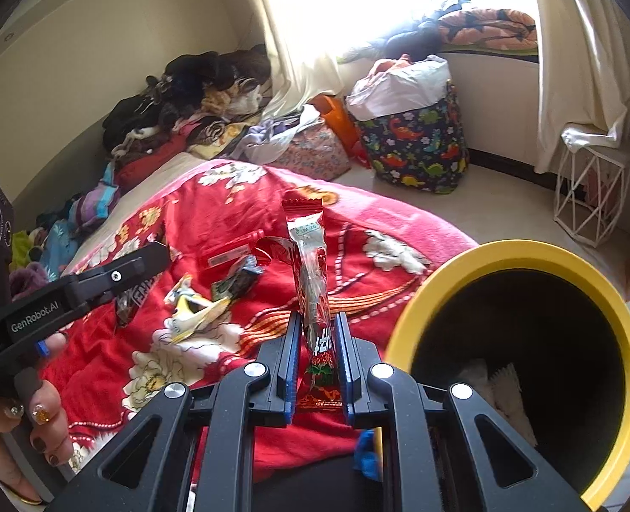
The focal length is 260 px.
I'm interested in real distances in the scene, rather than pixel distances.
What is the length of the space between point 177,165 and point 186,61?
93.9cm

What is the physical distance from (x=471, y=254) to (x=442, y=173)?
1.022 meters

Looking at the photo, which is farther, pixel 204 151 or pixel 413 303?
pixel 204 151

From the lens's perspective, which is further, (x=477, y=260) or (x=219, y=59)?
(x=219, y=59)

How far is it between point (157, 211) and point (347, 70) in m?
1.487

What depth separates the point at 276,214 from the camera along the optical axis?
370 mm

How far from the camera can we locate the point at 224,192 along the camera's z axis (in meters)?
0.510

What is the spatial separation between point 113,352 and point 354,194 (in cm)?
43.1

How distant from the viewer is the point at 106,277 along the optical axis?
0.332 ft

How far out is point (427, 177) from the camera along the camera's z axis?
1080 millimetres

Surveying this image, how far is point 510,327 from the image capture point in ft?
0.756

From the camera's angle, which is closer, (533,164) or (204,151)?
(533,164)

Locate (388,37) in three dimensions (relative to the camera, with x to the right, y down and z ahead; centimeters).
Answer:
(40.5, -122.7, 103.8)

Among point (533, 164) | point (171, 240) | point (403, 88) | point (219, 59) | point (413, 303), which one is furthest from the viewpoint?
point (219, 59)

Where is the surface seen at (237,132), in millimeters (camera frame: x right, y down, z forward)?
(-516, -819, 1552)

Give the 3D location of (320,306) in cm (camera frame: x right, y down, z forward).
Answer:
(0.2, 2.1, 10.8)

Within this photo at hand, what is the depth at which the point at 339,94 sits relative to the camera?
146.8 cm

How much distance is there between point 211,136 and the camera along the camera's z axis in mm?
1479

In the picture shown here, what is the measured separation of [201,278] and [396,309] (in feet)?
0.834

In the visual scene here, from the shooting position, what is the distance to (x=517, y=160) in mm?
978

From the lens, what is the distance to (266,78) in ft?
4.879

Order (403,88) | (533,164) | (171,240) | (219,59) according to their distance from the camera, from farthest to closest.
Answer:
(219,59)
(533,164)
(403,88)
(171,240)

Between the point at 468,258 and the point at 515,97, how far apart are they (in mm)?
1228
